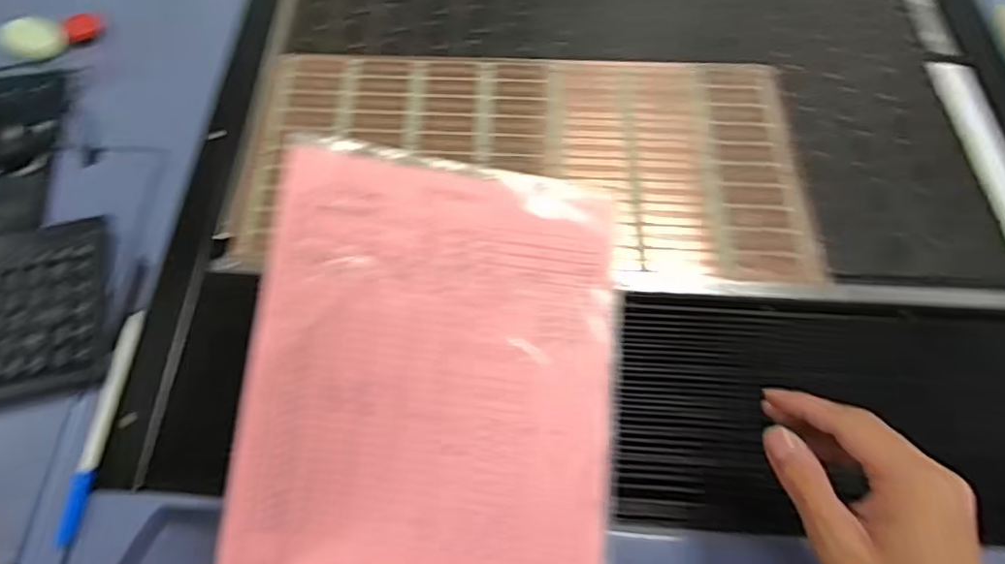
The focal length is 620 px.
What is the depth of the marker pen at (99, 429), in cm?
45.9
